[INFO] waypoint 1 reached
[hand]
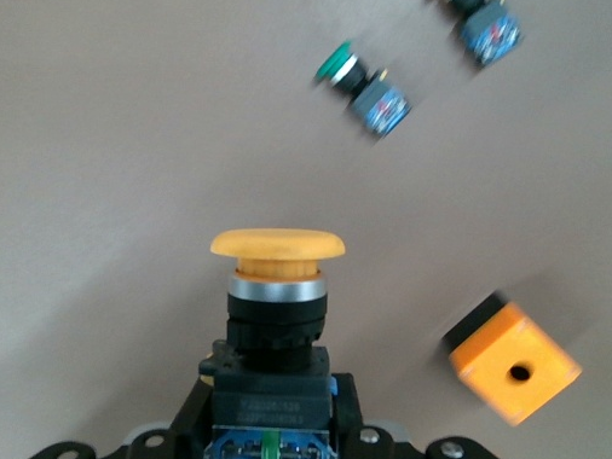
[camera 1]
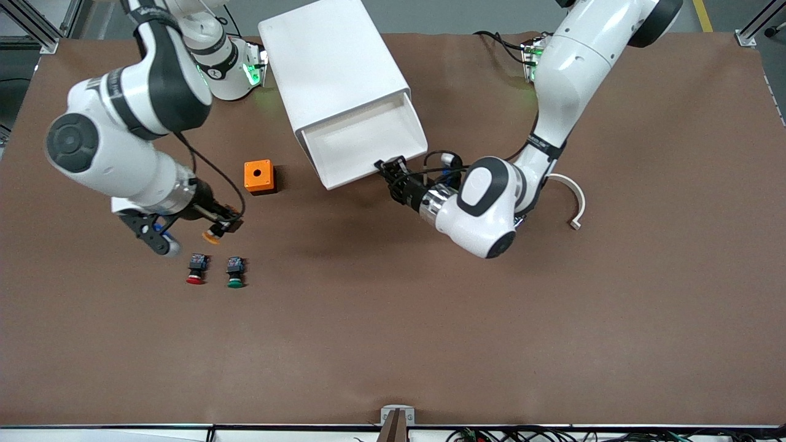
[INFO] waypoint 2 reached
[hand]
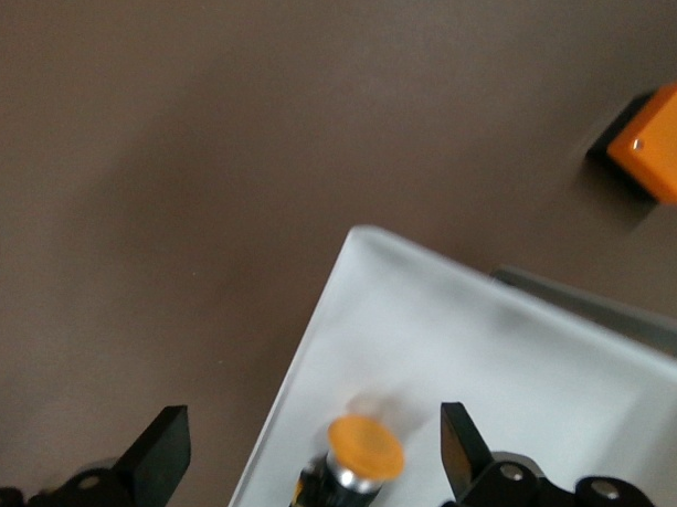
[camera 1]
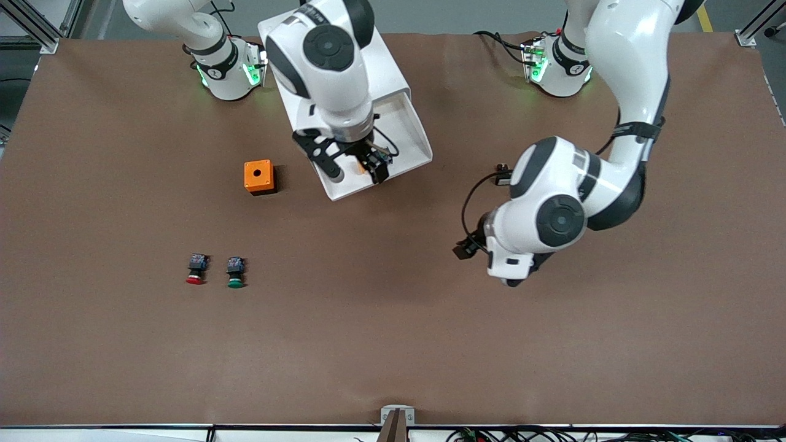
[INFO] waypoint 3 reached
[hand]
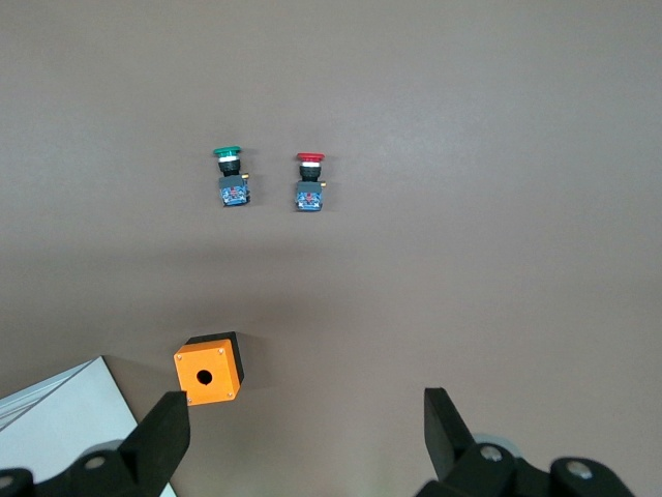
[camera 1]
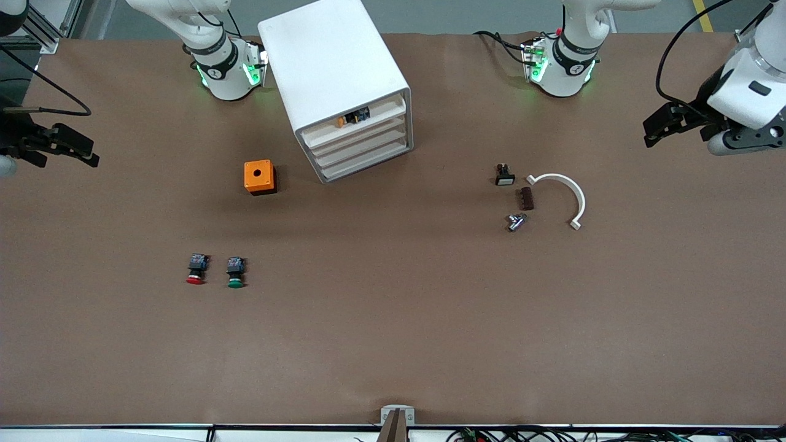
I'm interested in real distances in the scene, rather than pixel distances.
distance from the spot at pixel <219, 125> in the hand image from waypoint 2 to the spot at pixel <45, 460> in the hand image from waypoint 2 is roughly 40.1 centimetres
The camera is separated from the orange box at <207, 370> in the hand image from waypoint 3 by 55.0 centimetres.
